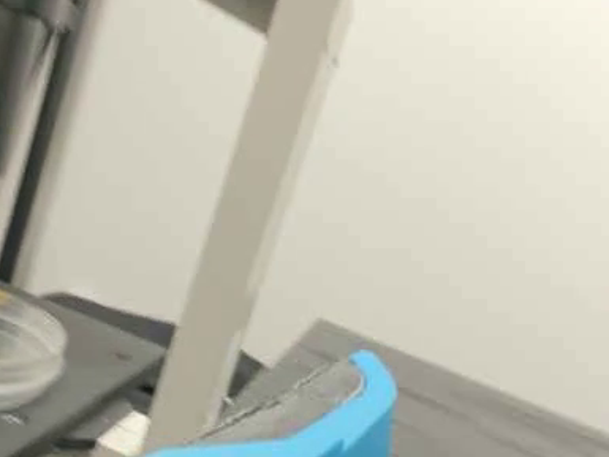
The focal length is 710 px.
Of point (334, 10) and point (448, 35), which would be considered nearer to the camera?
point (334, 10)

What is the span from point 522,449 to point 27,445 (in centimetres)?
43.3

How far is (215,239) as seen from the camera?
11.14 inches

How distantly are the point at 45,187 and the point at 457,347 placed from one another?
1.941 ft

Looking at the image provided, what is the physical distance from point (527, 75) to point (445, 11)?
0.417 feet

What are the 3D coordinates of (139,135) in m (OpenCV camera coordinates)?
(-0.222, -0.125, 0.966)

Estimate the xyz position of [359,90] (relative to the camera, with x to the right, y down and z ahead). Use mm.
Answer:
(70, -174, 927)

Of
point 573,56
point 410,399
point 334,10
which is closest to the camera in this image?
point 334,10

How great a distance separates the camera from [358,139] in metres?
0.927

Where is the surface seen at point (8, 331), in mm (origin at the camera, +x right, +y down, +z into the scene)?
(-126, 44, 297)

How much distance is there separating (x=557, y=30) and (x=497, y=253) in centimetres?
27.4

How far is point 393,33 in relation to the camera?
921 millimetres

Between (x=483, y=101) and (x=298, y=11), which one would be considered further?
(x=483, y=101)

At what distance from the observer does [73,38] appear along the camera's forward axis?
96.9 centimetres

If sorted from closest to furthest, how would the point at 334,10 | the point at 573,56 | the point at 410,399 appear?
the point at 334,10
the point at 410,399
the point at 573,56

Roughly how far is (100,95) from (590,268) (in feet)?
2.199

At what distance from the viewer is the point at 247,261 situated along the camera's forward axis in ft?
0.922

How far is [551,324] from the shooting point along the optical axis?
2.940ft

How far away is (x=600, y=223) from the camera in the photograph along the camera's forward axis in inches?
34.95

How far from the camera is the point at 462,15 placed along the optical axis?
2.989 ft

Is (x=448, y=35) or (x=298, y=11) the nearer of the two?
(x=298, y=11)

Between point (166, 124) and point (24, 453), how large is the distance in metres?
0.749

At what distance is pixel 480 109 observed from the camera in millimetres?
907
